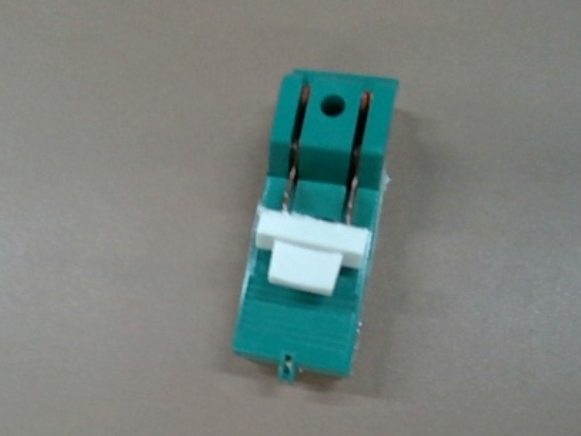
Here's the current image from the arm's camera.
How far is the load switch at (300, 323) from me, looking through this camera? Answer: 19.8 centimeters.
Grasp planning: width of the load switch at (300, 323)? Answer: 4.2 centimeters.
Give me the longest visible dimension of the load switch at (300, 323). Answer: 11.3 centimeters.
